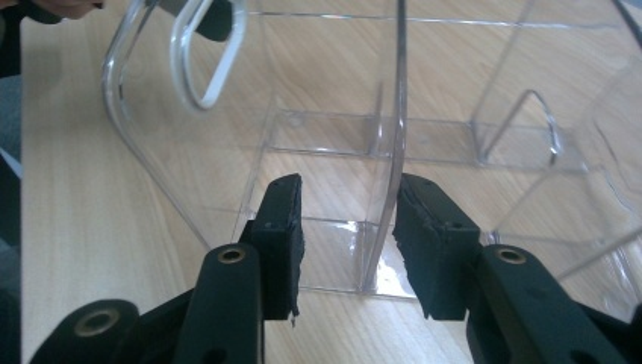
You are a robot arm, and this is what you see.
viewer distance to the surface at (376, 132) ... 25.9 cm.
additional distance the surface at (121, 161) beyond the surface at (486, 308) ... 18.2 cm.
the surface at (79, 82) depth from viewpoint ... 30.3 cm.
